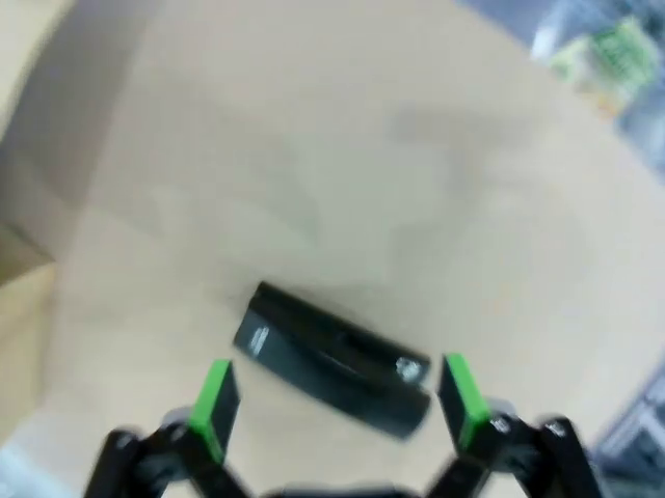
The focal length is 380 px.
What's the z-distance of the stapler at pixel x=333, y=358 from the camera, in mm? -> I'd say 184 mm.
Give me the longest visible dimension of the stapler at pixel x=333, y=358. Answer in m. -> Best guess, 0.108 m.
